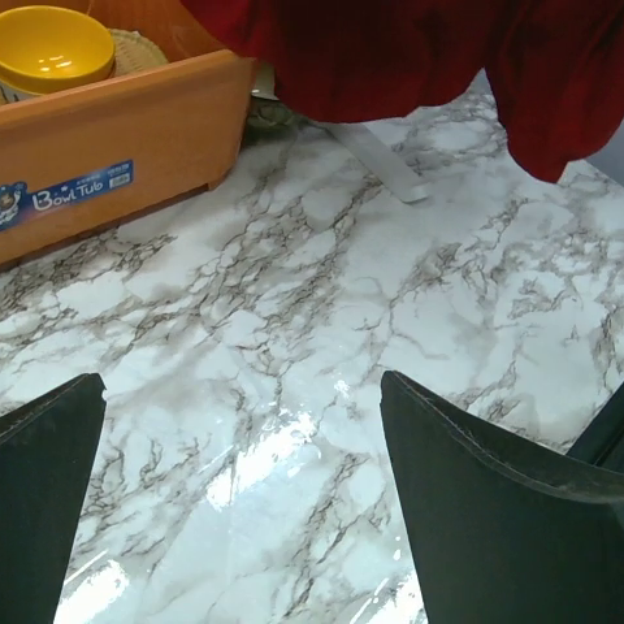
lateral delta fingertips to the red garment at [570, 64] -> right: 24.5 centimeters
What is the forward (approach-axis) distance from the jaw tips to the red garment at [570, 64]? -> 31.5 centimeters
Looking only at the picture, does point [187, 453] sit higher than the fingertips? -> no
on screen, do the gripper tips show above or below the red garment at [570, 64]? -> below
